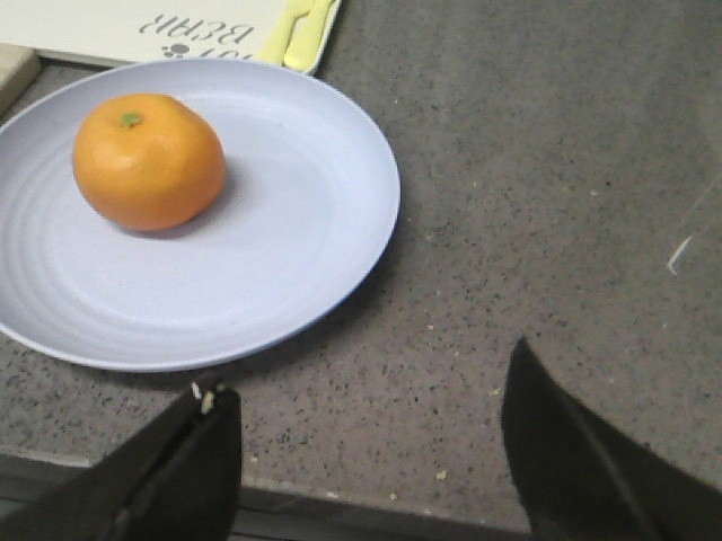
point 299,40 distance to camera (centimetres) ... 42.3
estimated 3D distance, point 52,411 to point 552,470 (centimetres) ... 23.3
front-most of point 327,187, point 542,95 ... point 327,187
farther item, point 469,85 vs point 552,470 ... point 469,85
measured depth of point 52,411 (centimetres) ... 24.9
